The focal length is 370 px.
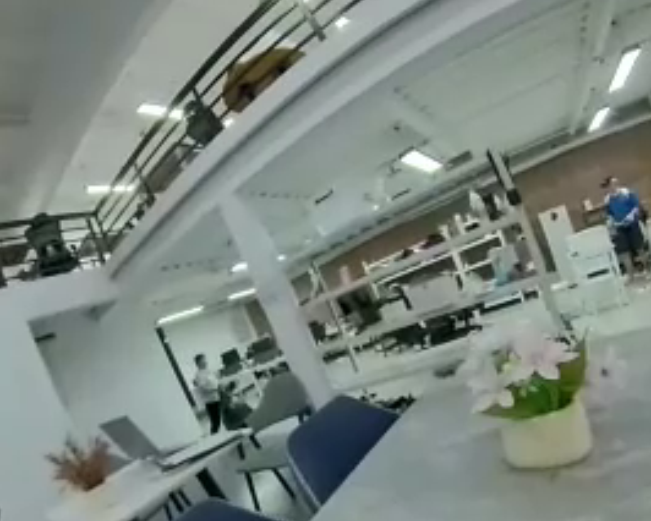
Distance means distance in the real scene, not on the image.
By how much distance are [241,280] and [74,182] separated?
3996 mm

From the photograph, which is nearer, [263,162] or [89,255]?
[263,162]

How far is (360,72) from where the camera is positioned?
2.732 metres

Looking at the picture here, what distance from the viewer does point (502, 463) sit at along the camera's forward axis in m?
0.474

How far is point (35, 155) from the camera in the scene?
18.090 feet

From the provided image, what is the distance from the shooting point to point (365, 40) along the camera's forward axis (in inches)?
102.77

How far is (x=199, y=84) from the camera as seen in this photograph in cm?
396.4

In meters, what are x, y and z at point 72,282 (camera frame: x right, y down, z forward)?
(-3.269, 0.110, 4.250)

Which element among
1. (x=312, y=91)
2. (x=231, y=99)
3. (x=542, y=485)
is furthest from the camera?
(x=231, y=99)

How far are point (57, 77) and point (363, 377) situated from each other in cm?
586.2

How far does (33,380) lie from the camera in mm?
2219

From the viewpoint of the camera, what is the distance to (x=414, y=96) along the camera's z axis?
3.638 m

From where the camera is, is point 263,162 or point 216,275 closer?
point 263,162

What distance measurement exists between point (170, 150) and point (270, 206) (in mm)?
1416

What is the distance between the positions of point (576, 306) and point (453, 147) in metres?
2.681

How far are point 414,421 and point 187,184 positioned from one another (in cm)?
347.8

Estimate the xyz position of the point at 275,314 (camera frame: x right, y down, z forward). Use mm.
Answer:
(-456, 480, 3346)

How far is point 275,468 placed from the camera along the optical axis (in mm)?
1607

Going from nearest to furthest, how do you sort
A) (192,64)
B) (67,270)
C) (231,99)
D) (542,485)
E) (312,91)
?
(542,485)
(312,91)
(231,99)
(67,270)
(192,64)

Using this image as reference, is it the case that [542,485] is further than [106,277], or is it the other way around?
[106,277]

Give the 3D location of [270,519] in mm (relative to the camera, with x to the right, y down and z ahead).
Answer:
(-98, 478, 568)

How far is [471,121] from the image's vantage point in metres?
4.589

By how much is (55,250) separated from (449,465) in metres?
5.637
